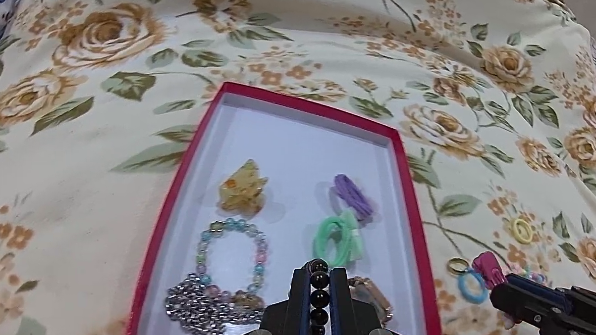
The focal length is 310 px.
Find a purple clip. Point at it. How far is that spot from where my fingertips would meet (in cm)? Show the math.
Where the fingertips would meet: pixel (319, 280), depth ≈ 13.1 cm
Purple clip: pixel (346, 189), depth ≈ 27.8 cm
Ahead = object depth - fingertip depth = 27.8 - 13.1 = 14.7 cm
Right of the fingertips ≈ 2.4 cm
Down from the fingertips ≈ -4.5 cm
Distance = sqrt(ahead^2 + right^2 + down^2) = sqrt(14.7^2 + 2.4^2 + (-4.5)^2) = 15.6 cm
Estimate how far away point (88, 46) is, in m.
0.318
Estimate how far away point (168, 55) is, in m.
0.365
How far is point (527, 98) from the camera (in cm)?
64.0
